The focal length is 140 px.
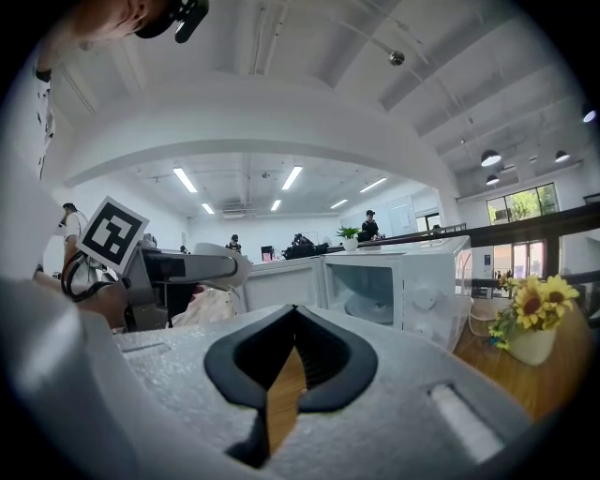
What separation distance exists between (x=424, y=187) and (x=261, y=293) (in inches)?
210.63

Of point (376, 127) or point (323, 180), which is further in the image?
point (323, 180)

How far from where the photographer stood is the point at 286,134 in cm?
134.6

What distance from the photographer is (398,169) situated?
207.1 centimetres

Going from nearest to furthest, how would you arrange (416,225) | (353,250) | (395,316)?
(395,316) → (353,250) → (416,225)

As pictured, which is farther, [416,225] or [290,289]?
[416,225]

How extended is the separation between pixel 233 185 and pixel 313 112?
3496mm

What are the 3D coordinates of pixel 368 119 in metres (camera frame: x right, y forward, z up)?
(1.211, 1.874, 2.040)

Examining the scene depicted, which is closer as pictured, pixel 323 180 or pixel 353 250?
pixel 353 250

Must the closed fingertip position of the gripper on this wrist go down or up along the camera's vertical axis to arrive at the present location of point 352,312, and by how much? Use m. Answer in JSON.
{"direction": "down", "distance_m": 0.199}

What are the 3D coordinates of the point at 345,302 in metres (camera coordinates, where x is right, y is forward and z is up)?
(0.188, 0.526, -0.259)

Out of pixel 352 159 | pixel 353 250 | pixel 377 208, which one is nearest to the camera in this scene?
pixel 353 250

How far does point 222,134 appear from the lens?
1128mm

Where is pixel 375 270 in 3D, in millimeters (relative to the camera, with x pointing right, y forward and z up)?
(348, 588, -147)

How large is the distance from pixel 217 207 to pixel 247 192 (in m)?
1.544

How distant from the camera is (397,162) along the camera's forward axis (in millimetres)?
1993

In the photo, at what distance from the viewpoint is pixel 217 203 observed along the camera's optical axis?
5106mm

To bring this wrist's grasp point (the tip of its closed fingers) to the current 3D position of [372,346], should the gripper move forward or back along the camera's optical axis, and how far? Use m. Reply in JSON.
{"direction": "back", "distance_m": 0.054}

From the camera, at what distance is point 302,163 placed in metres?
3.679

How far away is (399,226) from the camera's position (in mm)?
4188

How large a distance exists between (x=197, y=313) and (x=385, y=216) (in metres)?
6.017

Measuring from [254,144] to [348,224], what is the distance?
4620mm

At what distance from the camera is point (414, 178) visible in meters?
2.408

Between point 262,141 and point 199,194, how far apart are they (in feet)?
13.741

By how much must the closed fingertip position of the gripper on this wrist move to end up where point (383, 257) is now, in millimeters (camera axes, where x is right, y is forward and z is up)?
(209, 199, 7)

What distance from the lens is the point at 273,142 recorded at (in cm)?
133.1

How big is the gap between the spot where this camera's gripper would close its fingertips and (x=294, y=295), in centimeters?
44.9
